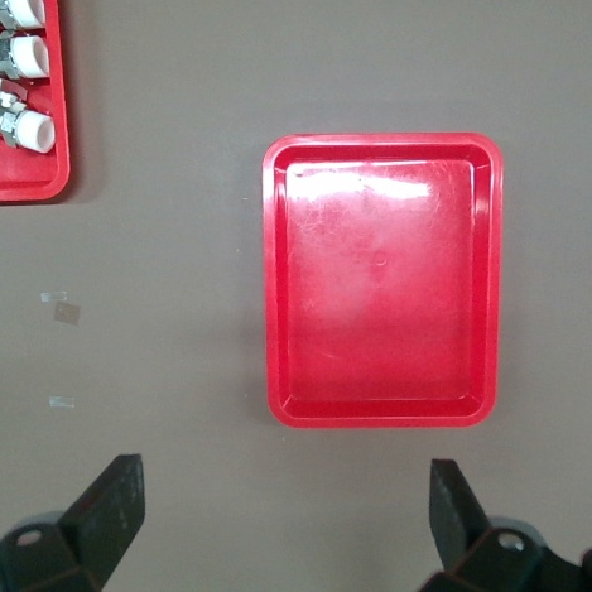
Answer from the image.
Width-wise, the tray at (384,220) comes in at 26.3 cm.
